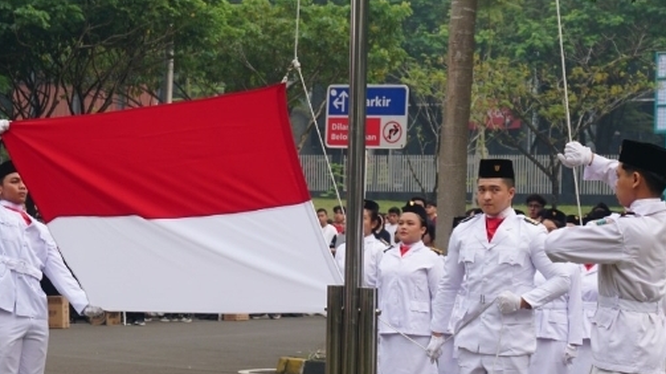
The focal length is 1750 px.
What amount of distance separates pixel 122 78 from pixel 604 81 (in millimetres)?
19300

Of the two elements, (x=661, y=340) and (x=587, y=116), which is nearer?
(x=661, y=340)

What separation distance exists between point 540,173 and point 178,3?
21992 millimetres

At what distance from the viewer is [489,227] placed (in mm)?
10890

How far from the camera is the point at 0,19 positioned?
94.7 ft

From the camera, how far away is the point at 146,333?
26.2 meters

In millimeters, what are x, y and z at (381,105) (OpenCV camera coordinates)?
(528, -874, 18804)

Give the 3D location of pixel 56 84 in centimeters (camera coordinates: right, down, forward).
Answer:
(-475, -176, 3035)

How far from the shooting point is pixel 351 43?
8.76 m

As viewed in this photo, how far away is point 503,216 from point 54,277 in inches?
118

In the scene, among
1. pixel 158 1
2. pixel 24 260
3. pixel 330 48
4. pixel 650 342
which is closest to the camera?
pixel 650 342

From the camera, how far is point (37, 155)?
990 cm

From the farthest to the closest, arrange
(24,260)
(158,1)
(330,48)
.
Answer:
1. (330,48)
2. (158,1)
3. (24,260)

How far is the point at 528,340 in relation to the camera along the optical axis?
34.2 ft

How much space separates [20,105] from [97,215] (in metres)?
22.5

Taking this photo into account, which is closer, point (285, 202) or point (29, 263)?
point (285, 202)

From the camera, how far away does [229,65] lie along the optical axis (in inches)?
1573

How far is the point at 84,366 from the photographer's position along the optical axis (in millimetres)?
19860

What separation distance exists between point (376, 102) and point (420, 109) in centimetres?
3350

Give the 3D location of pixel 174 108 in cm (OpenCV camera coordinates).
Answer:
(-84, -42, 935)

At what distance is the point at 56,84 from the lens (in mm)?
30352

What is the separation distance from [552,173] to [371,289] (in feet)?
124

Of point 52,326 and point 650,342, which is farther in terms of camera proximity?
point 52,326
